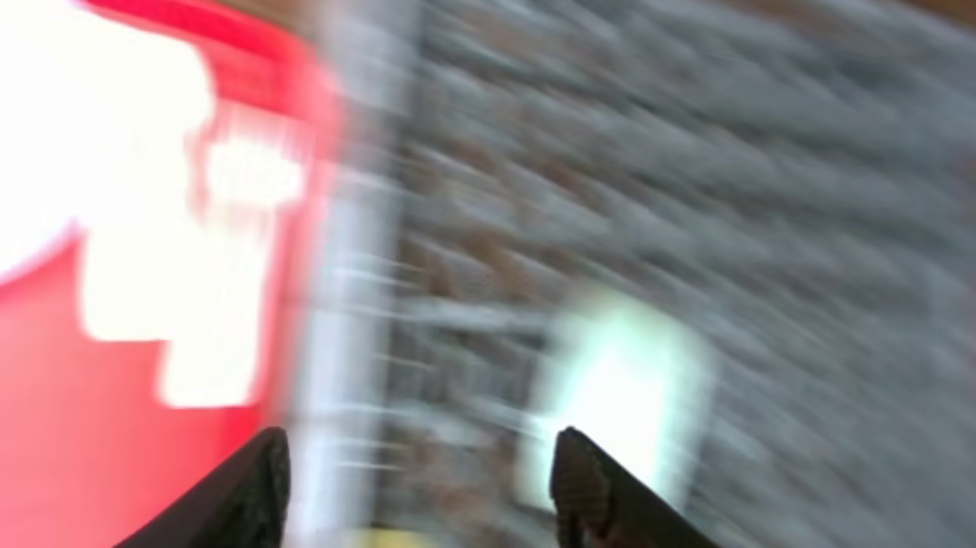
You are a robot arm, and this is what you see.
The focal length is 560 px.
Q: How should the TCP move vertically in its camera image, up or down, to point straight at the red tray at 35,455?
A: In the picture, down.
